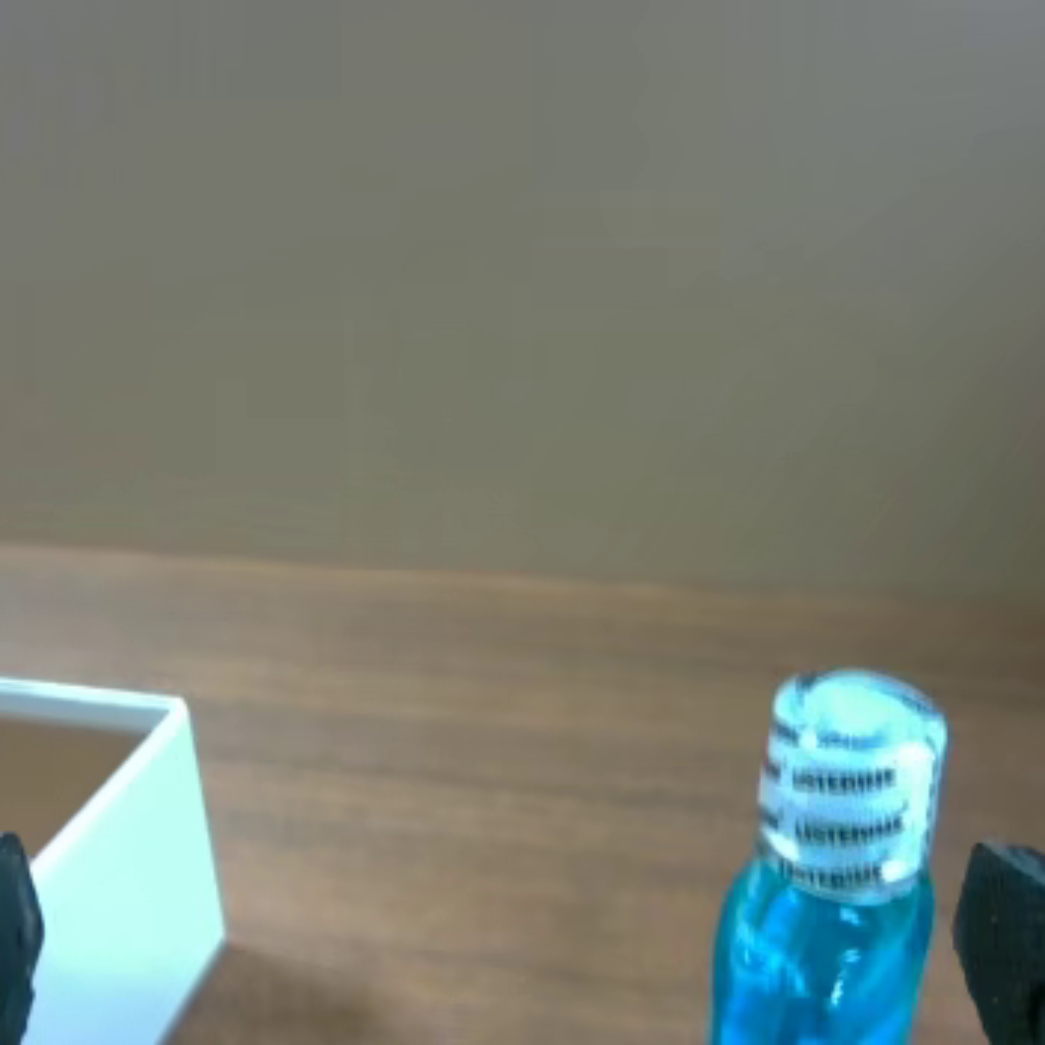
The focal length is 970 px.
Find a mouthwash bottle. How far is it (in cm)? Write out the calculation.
Location: (823, 930)
Edge pixels: (750, 863), (931, 896)
Apparent span = sqrt((931 - 750)^2 + (896 - 863)^2) = 184 px
Actual span ≈ 3.5 cm
Depth = focal length * actual span / apparent span = 970 * 3.5 / 184 = 18.5 cm
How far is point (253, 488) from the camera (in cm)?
65.2
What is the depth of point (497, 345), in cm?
58.8
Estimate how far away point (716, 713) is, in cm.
49.4
